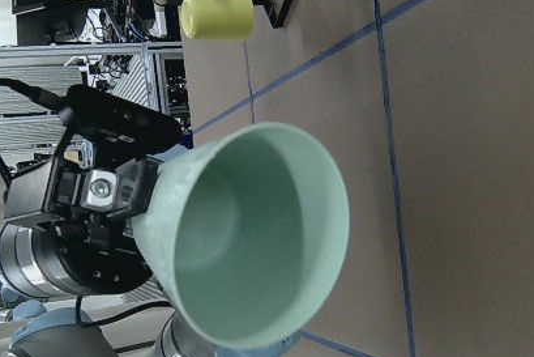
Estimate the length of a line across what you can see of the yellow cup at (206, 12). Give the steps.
Actual span ≈ 10.1 cm
Edge pixels: (180, 12), (253, 12)
Span in pixels = 253 - 180 = 73 px
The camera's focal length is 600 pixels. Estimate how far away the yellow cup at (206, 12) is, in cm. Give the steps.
Distance = focal length * actual span / span in pixels = 600 * 10.1 / 73 = 83.0 cm
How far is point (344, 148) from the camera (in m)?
0.782
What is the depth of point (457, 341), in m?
0.611
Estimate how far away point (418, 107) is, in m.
0.626
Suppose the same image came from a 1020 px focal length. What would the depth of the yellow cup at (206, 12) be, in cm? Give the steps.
Distance = focal length * actual span / span in pixels = 1020 * 10.1 / 73 = 141.1 cm
